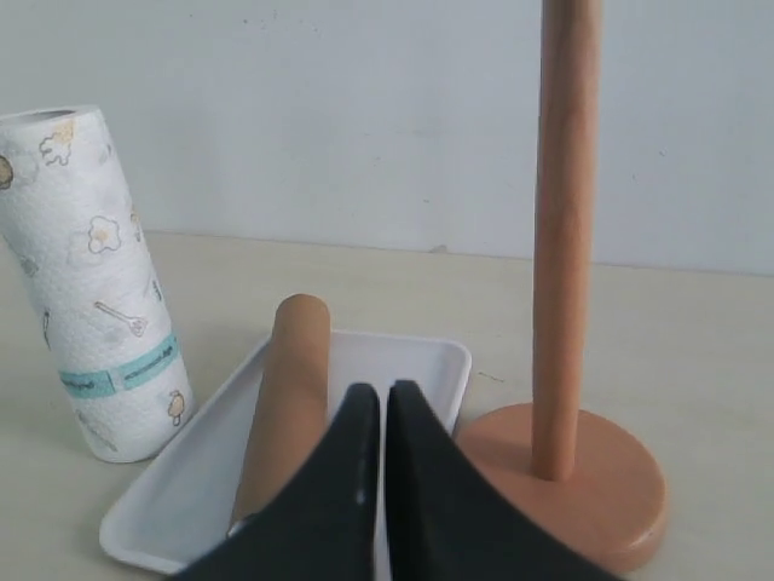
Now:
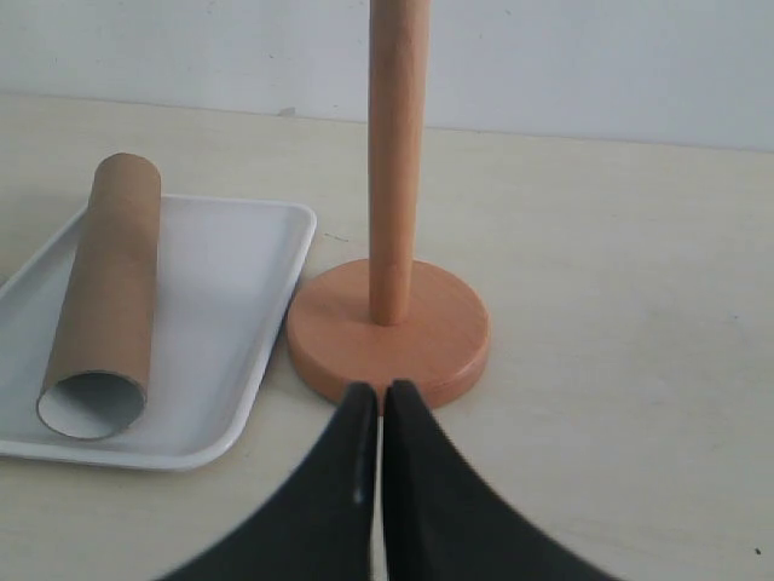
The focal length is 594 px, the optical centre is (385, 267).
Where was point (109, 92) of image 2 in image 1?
[286, 234]
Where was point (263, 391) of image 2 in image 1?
hidden
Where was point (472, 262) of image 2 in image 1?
[638, 411]
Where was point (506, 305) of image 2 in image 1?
[682, 465]
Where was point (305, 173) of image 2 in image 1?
[458, 309]
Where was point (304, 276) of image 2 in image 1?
[462, 417]
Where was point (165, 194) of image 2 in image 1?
[332, 330]
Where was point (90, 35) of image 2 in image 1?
[275, 188]
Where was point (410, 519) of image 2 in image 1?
on the gripper
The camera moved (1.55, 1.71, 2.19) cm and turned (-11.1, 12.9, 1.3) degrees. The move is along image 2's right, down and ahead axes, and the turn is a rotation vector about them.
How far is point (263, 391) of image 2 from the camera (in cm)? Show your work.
Match in image 1: hidden, so can't triangulate
Depth by eye ≈ 35.1 cm
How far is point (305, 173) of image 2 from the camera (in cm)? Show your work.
Match in image 1: (458, 309)
Lens distortion: small
Without the rotation = (458, 309) rotated by (11.1, -12.9, -1.3) degrees = (323, 193)
Parallax in y = 193 - 173 = 20 px
Pixels from centre = 193 - 267 = -74 px
Depth = (focal length · move down - pixels from centre · move ahead) / parallax = (594 · 1.71 - (-74) · 2.19) / 20 = (1015.74 - (-162.06)) / 20 = 1177.8 / 20 = 58.9 cm
